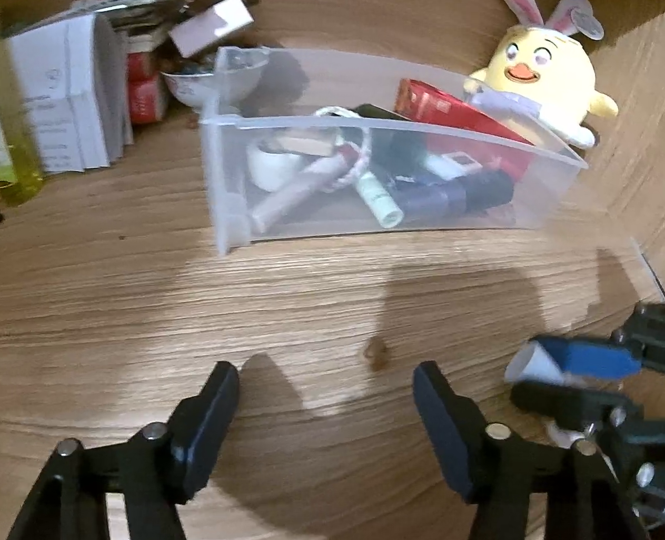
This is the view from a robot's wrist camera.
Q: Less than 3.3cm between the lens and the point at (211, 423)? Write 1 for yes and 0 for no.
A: 0
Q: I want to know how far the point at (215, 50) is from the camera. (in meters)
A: It's 0.241m away.
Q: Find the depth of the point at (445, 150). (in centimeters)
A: Maybe 15.3cm.
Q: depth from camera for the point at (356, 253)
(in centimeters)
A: That's 18.5cm.
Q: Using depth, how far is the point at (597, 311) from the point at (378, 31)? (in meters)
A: Approximately 0.381m.
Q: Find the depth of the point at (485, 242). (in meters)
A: 0.211m.
